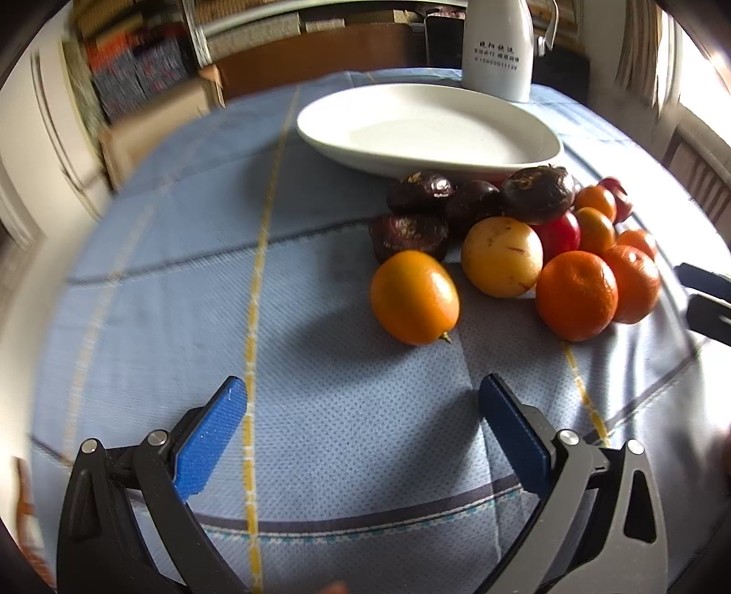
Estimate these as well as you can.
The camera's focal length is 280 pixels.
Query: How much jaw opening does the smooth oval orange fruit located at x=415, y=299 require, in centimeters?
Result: 4 centimeters
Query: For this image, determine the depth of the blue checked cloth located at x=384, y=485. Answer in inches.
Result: 4 inches
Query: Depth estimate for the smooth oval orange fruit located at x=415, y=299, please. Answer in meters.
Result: 0.11 meters
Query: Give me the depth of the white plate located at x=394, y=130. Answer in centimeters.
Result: 25 centimeters
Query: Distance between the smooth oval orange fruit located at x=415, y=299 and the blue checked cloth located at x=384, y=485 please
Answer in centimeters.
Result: 7 centimeters
